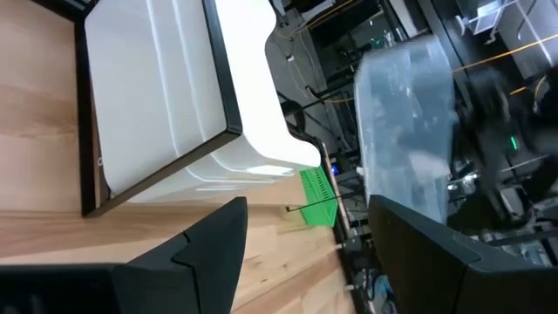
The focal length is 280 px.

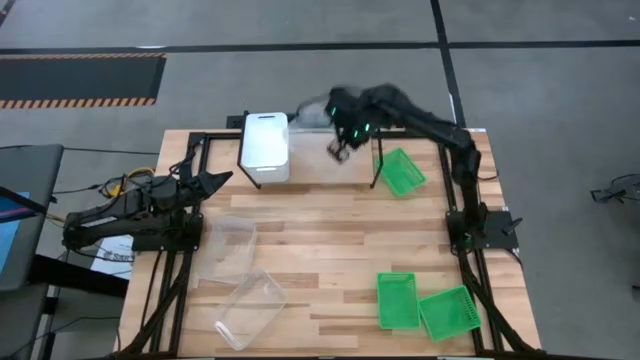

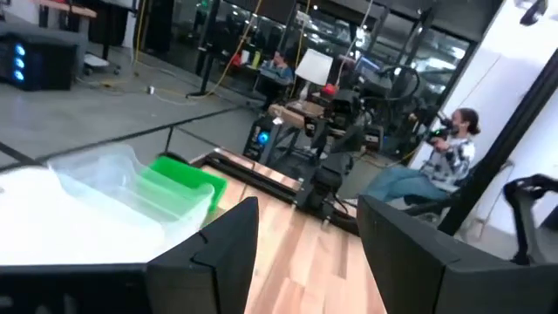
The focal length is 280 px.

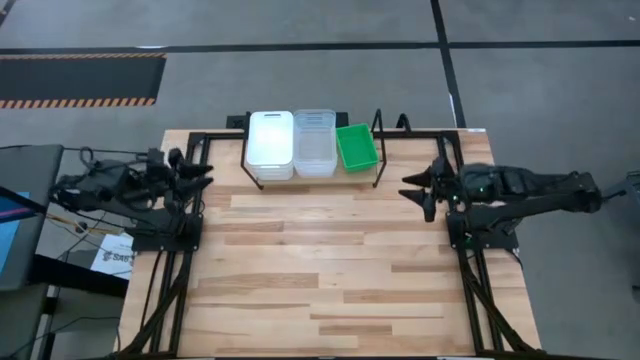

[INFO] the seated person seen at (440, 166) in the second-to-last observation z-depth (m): 2.487
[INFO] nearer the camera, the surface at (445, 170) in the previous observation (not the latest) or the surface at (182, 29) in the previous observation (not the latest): surface at (445, 170) in the previous observation (not the latest)
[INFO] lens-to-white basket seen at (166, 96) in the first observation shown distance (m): 0.172
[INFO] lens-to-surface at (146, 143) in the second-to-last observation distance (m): 2.771
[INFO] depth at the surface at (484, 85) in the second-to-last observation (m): 3.777
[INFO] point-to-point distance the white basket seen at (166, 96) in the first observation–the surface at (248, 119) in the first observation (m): 0.056
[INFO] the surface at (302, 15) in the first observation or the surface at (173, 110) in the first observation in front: surface at (173, 110) in the first observation
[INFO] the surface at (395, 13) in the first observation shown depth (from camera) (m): 4.317
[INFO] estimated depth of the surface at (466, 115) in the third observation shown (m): 2.405
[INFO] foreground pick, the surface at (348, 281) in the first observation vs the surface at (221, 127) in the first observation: surface at (221, 127) in the first observation
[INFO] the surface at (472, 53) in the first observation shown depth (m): 4.145
